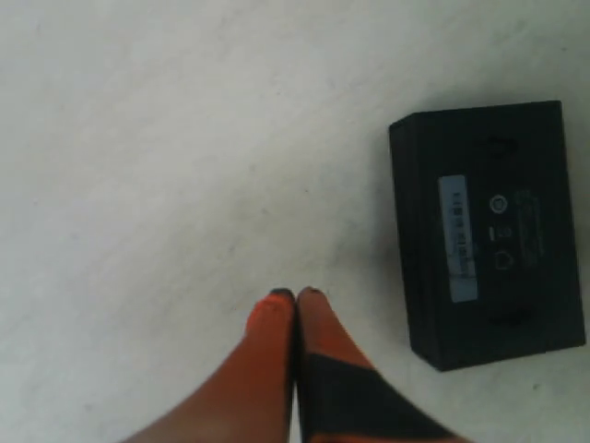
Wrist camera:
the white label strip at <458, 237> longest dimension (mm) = 39
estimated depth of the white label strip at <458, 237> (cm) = 14.1
